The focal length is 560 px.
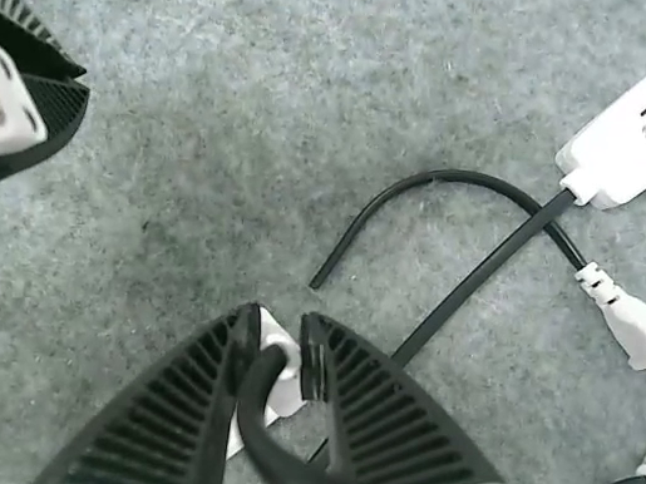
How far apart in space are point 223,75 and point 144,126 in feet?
0.109

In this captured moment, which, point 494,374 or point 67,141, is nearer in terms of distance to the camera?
point 67,141

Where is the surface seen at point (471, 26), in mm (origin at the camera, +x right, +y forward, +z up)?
(58, 222, 84)

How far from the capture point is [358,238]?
0.195m

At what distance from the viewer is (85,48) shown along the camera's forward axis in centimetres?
19.7

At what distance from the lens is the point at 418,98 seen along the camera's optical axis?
0.211 m

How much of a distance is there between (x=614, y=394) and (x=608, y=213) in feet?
0.214

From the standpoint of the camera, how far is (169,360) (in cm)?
10.2

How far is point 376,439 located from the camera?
0.090m

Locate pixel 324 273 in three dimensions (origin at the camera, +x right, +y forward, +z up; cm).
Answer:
(0.0, 18.7, -1.1)

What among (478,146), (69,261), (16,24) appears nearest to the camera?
(16,24)

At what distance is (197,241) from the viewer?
188 millimetres

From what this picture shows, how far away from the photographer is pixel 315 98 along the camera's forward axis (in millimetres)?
205

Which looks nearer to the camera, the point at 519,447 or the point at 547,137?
the point at 519,447

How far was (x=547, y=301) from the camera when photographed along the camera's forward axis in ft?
0.659

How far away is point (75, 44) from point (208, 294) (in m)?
0.099

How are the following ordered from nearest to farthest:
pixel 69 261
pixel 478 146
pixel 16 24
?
pixel 16 24, pixel 69 261, pixel 478 146

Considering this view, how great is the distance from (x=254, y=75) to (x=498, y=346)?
0.421 feet

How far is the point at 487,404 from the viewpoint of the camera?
0.190m

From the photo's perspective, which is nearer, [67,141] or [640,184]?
[67,141]

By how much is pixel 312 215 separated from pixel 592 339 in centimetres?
10.7

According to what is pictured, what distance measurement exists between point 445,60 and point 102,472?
18.8 cm

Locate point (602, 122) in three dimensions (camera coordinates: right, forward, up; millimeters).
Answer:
(96, 196, 41)
